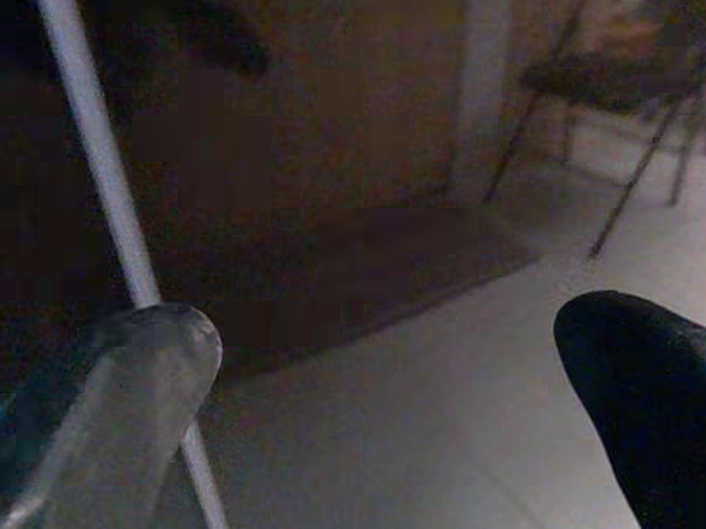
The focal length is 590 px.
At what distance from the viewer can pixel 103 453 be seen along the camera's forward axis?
64 millimetres

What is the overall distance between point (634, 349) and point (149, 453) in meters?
0.07

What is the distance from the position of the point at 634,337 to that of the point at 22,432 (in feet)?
0.25

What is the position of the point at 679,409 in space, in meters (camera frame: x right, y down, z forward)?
(0.039, 0.018, 0.069)

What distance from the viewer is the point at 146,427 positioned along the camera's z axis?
0.07 metres

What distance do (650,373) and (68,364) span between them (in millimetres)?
72

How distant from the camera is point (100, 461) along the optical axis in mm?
64

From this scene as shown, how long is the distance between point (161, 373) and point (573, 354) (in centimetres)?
6.5

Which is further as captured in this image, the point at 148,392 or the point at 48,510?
the point at 148,392

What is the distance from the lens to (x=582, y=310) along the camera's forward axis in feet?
0.32

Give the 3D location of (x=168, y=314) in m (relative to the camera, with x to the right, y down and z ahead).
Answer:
(-0.028, 0.008, 0.090)

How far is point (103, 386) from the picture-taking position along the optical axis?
0.222 feet

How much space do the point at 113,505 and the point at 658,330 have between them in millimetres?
71

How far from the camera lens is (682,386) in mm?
69

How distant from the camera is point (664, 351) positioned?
0.07m

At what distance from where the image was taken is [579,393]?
95 mm

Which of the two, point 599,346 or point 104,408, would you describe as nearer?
point 104,408

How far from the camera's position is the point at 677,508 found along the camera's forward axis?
0.07 metres

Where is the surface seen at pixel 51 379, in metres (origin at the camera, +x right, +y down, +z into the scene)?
(-0.034, 0.013, 0.067)

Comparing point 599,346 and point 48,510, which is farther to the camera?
point 599,346

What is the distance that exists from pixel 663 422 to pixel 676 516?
0.036 ft
